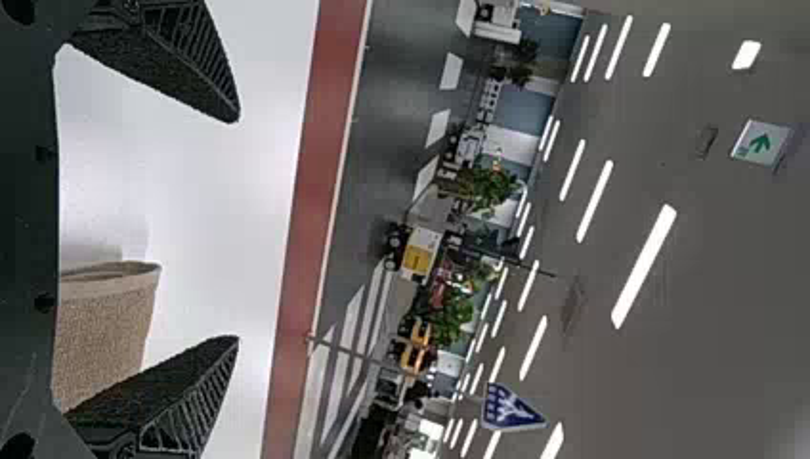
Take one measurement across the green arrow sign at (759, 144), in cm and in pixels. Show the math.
Actual span ≈ 23.7 cm
Opposite edges: (756, 163), (764, 122)
Span in the image = √((764 − 756)² + (163 − 122)²) = 42 px
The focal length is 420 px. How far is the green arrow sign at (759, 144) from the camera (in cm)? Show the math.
Distance from the camera = focal length × actual span ÷ span in the image = 420 × 23.7 ÷ 42 = 237.0 cm
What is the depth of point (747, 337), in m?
2.295
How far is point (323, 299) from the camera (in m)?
3.791
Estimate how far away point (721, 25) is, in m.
1.984
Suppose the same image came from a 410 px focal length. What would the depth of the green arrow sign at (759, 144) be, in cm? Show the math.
Distance from the camera = focal length × actual span ÷ span in the image = 410 × 23.7 ÷ 42 = 231.4 cm
